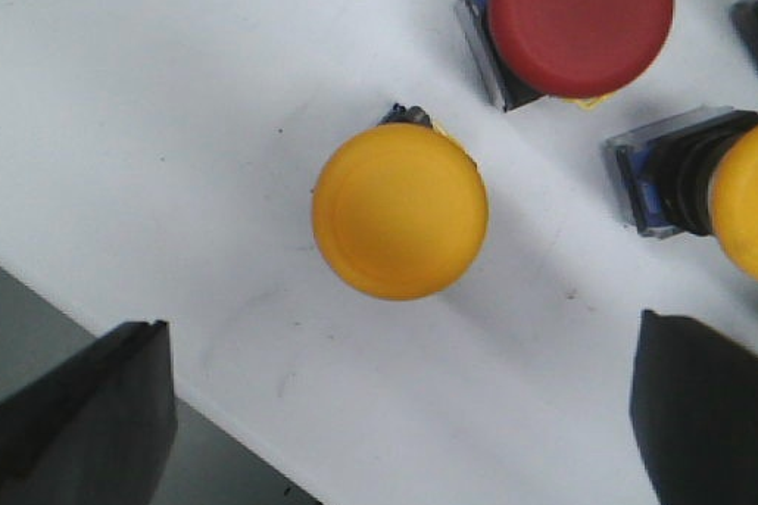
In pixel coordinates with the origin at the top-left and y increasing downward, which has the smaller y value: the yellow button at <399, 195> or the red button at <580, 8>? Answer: The red button
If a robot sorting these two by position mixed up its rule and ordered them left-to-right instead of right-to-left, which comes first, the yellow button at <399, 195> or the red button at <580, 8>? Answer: The yellow button
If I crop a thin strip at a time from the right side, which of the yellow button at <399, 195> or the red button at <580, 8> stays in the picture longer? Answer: The yellow button
